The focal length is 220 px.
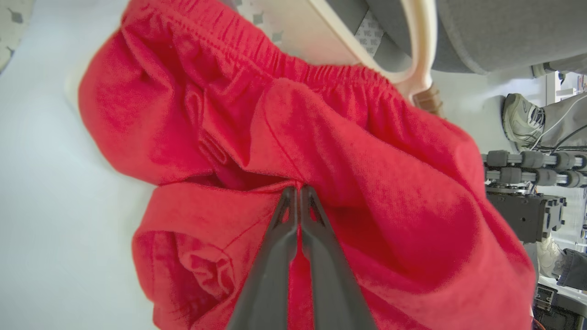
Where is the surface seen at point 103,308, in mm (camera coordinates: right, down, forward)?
(-119, 83, 132)

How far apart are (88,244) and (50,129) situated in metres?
0.068

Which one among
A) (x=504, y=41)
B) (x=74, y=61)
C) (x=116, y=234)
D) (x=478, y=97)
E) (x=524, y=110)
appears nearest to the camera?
(x=74, y=61)

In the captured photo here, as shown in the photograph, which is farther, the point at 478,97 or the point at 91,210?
the point at 478,97

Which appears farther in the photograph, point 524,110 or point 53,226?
point 524,110

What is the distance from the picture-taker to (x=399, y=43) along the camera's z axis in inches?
9.60

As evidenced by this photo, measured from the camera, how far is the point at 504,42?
7.58 inches

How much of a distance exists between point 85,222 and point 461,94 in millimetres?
711

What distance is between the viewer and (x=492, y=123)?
26.40 inches

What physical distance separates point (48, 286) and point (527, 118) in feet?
3.756

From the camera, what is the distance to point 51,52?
0.340 ft

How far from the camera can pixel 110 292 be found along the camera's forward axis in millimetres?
135

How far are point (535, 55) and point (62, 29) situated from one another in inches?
14.44

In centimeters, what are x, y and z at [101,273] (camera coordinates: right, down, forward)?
(-11.9, 6.1, 13.2)

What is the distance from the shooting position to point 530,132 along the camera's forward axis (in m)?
0.742

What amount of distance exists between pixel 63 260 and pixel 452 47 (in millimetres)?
353

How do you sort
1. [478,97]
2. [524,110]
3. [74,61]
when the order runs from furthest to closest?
[524,110], [478,97], [74,61]

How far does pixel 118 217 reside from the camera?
0.444 ft

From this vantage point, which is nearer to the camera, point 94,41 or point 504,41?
point 94,41

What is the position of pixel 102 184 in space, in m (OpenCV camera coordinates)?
(-0.114, 0.006, 0.130)

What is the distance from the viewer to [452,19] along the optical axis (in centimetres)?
19.0

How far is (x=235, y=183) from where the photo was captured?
12.7 cm

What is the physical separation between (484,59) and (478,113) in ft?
1.661
